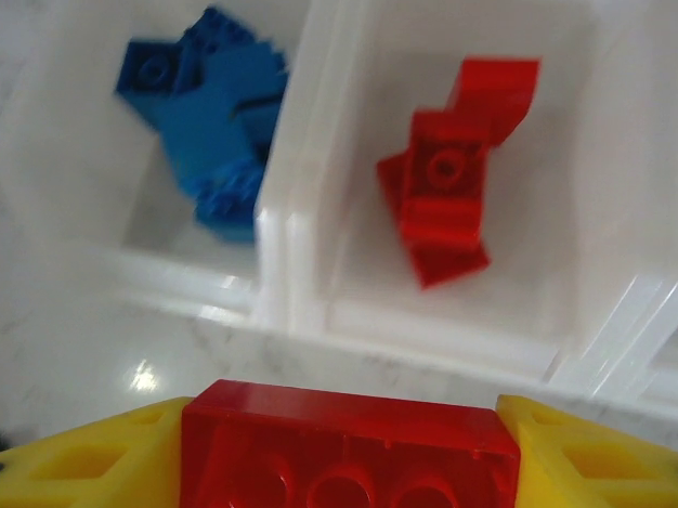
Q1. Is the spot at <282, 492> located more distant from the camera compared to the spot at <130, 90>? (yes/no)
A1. No

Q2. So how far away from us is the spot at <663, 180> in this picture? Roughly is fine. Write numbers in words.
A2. One hundred thirty-two millimetres

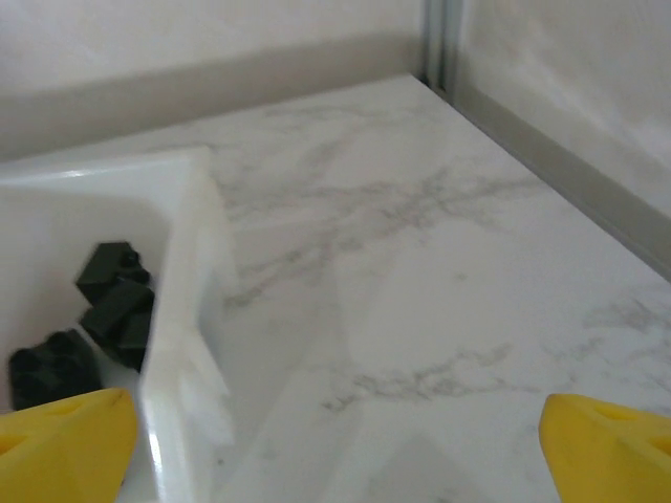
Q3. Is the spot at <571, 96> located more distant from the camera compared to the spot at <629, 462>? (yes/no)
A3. Yes

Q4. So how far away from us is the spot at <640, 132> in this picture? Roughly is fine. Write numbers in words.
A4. Two hundred seventy millimetres

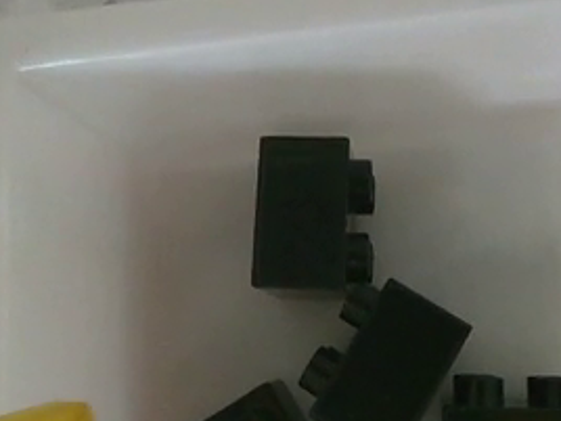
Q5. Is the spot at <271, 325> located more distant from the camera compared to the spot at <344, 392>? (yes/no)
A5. Yes

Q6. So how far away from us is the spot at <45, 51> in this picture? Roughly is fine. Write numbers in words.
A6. One hundred thirty-eight millimetres

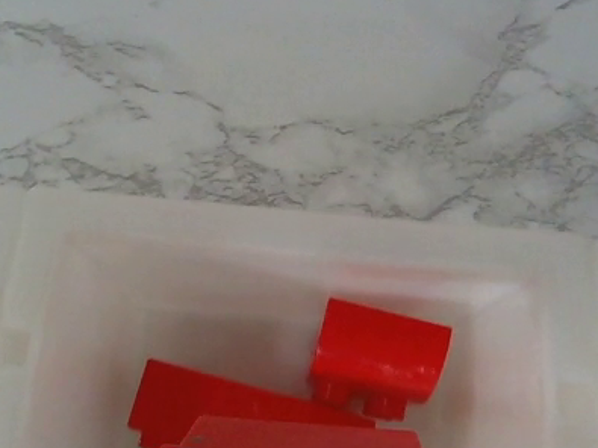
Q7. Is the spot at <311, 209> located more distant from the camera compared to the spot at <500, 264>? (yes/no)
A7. Yes

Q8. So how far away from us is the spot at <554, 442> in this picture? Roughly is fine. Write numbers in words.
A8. One hundred fifteen millimetres

